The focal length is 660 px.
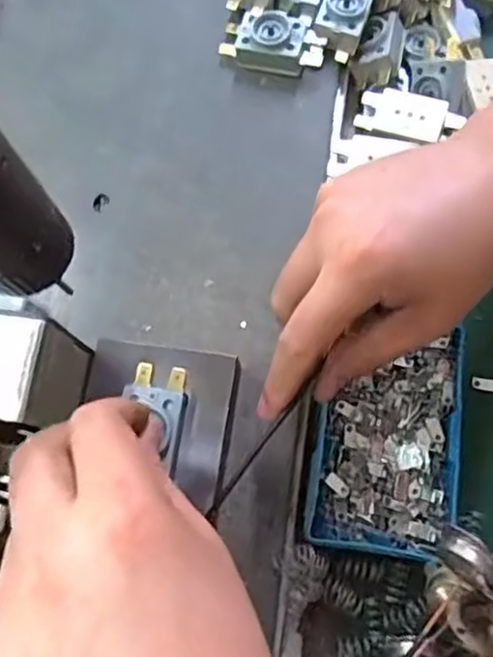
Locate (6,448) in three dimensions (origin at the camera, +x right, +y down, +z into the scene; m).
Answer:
(-0.088, 0.043, 0.251)

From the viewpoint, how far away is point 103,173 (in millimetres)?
355

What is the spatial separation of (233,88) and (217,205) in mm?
75

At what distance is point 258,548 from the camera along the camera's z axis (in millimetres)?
303

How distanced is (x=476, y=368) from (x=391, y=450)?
0.069 metres

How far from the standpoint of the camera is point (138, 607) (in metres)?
0.188

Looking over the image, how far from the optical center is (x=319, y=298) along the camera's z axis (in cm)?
25.0

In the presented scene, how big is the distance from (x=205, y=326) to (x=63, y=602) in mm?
165

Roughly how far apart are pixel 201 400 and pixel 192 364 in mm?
17

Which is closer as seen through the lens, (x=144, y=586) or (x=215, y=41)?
(x=144, y=586)

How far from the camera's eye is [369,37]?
371mm

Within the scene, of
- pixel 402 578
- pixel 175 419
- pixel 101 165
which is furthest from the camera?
pixel 101 165

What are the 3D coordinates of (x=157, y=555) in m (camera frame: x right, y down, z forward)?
(-0.025, 0.063, 0.193)

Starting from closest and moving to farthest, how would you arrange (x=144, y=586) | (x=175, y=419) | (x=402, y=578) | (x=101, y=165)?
(x=144, y=586), (x=175, y=419), (x=402, y=578), (x=101, y=165)

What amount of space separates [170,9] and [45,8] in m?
0.076

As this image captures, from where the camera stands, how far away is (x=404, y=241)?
0.240 meters

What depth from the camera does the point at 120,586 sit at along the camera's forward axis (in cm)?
18.8

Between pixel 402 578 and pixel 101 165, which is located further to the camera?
pixel 101 165

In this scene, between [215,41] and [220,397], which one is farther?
[215,41]

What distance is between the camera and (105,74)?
369 mm

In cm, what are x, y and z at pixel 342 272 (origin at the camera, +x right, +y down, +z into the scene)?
(3.6, -2.1, 24.4)

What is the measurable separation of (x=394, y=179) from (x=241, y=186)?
0.364 feet

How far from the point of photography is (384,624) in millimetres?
320
